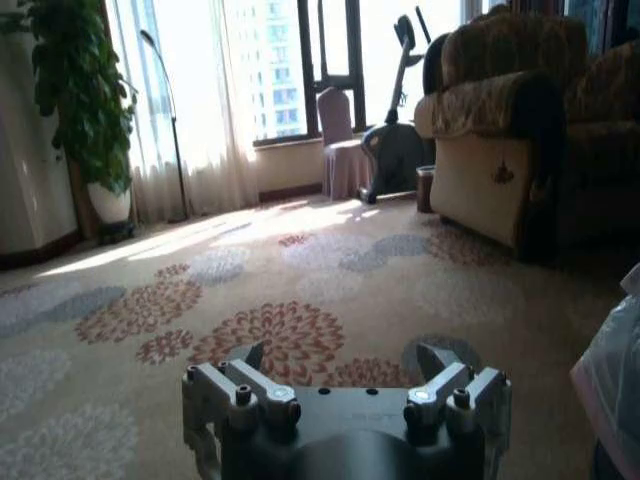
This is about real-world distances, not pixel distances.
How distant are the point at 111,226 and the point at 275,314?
225.5cm

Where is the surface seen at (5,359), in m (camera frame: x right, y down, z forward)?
(-1.301, 0.359, 1.321)

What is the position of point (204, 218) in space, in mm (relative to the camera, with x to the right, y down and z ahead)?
(-1230, -186, 3333)

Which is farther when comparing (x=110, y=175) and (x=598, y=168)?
(x=110, y=175)

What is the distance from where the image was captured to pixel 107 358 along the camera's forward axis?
1.245m

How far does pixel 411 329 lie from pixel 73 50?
2980mm

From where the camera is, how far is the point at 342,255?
1.934 meters

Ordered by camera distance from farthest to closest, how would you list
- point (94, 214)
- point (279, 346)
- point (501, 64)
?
1. point (94, 214)
2. point (501, 64)
3. point (279, 346)

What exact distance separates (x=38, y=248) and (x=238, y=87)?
207.9 cm

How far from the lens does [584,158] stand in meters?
1.453

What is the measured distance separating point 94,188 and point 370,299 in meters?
2.576

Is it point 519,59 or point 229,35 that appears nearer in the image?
point 519,59

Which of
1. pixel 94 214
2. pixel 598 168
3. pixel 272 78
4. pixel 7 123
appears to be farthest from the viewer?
pixel 272 78

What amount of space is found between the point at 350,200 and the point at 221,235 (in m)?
1.310

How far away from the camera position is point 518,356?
0.995 metres

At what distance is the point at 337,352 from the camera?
1.115 metres

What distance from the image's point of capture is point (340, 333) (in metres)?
1.220

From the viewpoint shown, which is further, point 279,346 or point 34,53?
point 34,53

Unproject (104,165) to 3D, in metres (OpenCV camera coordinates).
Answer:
(-1.831, -0.481, 2.689)

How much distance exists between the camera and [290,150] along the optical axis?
12.390ft

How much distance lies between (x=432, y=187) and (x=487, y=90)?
0.822 m

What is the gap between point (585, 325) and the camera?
3.574 feet

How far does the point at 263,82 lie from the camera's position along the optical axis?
12.181 feet
